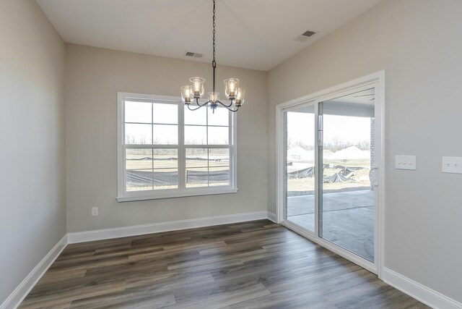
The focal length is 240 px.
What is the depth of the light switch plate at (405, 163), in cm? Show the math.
Edges: (395, 162), (416, 162)
Physical size ≈ 20.4 cm
Size in pixels = 416 - 395 = 21 px
Depth = focal length × physical size / size in pixels = 240 × 20.4 / 21 = 233.1 cm
